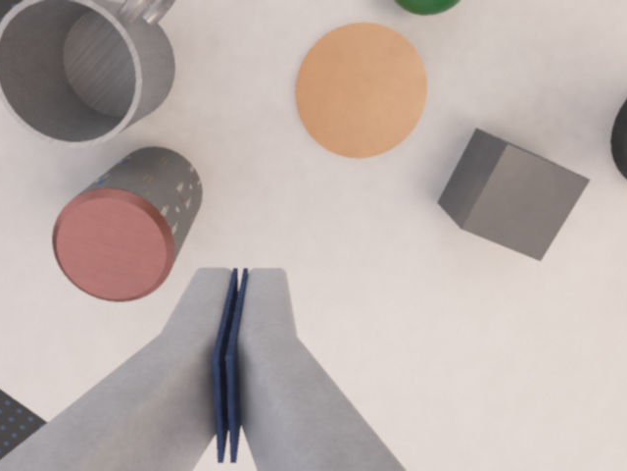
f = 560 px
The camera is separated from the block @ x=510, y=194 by 14 in.
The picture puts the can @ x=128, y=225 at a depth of 12 in.
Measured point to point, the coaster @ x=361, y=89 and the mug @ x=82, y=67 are 7 in apart.
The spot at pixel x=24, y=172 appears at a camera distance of 16 in.
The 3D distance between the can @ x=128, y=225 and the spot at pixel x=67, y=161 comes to 6 in.
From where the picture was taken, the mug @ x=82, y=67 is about 15 in away.
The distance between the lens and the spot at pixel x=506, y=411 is 20 in.
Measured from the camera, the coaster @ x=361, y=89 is 15 in away.
